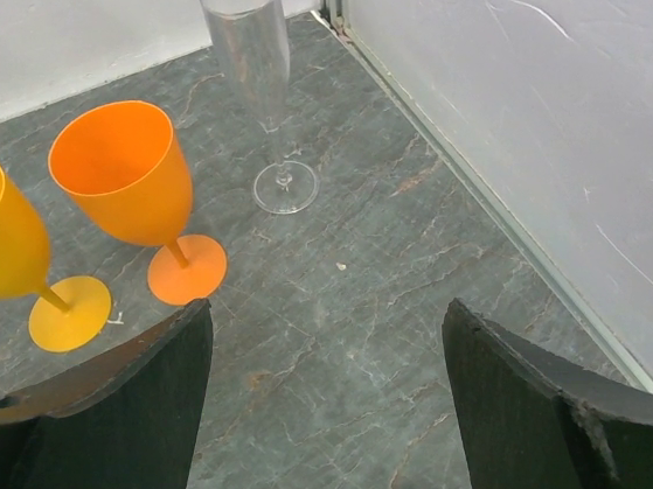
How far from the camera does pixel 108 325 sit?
17.61 inches

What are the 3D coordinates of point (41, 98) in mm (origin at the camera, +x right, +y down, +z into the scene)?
(-353, -181, 628)

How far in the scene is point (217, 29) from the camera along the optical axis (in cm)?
34.8

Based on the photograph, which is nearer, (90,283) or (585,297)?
(585,297)

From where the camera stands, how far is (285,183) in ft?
1.69

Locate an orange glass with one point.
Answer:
(126,168)

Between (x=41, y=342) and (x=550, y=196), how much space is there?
0.47 m

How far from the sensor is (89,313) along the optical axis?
1.488ft

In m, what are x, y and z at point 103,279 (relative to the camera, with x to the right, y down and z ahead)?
(-0.209, 0.033, 0.474)

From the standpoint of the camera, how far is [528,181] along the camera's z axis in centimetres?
47.9

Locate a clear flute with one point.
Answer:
(250, 29)

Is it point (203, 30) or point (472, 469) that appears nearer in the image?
point (472, 469)

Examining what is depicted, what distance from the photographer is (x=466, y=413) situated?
12.2 cm

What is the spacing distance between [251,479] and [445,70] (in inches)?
17.03

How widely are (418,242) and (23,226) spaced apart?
12.44 inches

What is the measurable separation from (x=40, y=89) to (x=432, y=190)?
1.629ft

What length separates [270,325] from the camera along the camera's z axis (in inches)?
17.10

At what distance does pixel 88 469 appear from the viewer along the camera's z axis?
7.3 cm
